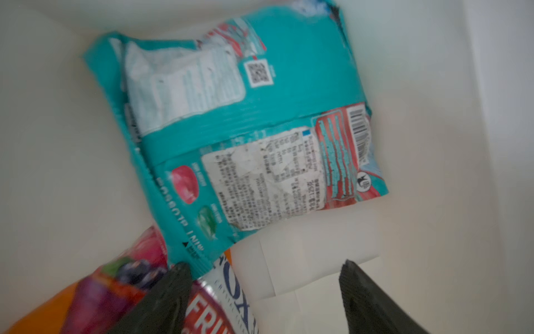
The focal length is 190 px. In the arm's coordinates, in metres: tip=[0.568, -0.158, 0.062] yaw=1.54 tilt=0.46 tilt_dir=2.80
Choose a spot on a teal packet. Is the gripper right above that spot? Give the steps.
Teal packet: pixel (242, 112)
Where the gripper would land: (257, 240)
Gap right in the picture ≈ -0.011 m
Gap up in the picture ≈ 0.073 m
Picture right, in the arm's axes = (cos(yaw), sin(yaw)) = (cos(1.54), sin(1.54)) = (0.031, 1.000)
Picture up, in the arm's axes = (-sin(yaw), cos(yaw)) = (-1.000, 0.031)
Move = gap right × picture right + gap up × picture up = -0.011 × (0.031, 1.000) + 0.073 × (-1.000, 0.031) = (-0.073, -0.009) m
New position = tip + move = (0.568, -0.158) + (-0.073, -0.009) = (0.495, -0.167) m
Distance to move = √((-0.073)² + (-0.009)²) = 0.074 m
Lined up (within 0.02 m)? 0.074 ≥ 0.02, so no
